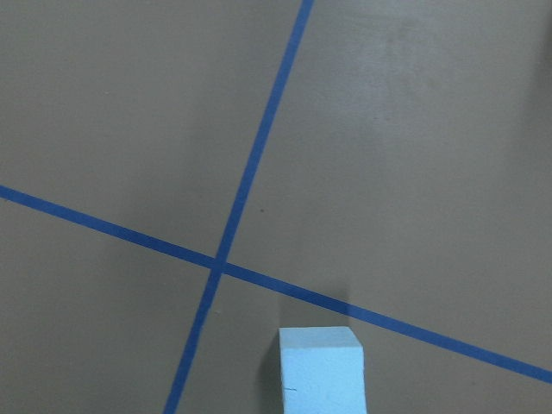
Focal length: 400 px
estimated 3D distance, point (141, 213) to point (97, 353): 12.5 cm
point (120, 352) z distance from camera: 33.9 cm
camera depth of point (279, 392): 33.8 cm
